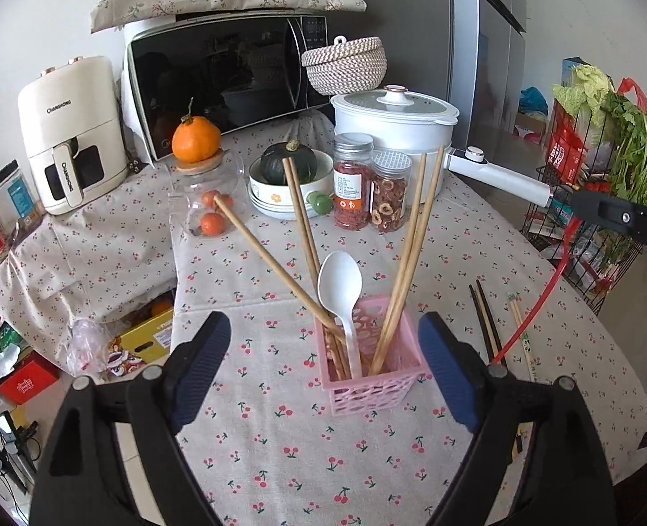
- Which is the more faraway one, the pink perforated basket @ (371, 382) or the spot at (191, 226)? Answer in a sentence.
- Between the pink perforated basket @ (371, 382) and the spot at (191, 226), the object deeper in the scene is the spot at (191, 226).
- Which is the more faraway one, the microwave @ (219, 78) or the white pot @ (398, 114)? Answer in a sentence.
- Between the microwave @ (219, 78) and the white pot @ (398, 114), the object deeper in the scene is the microwave.
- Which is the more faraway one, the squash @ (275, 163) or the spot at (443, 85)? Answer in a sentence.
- Between the squash @ (275, 163) and the spot at (443, 85), the object deeper in the scene is the spot at (443, 85).
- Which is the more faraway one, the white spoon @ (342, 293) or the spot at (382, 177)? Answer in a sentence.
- Between the white spoon @ (342, 293) and the spot at (382, 177), the object deeper in the scene is the spot at (382, 177).
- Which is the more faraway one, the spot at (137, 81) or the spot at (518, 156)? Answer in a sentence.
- Between the spot at (137, 81) and the spot at (518, 156), the object deeper in the scene is the spot at (518, 156).
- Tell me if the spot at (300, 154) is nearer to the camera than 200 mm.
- no
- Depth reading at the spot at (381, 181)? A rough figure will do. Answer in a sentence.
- The spot at (381, 181) is at a depth of 384 mm.
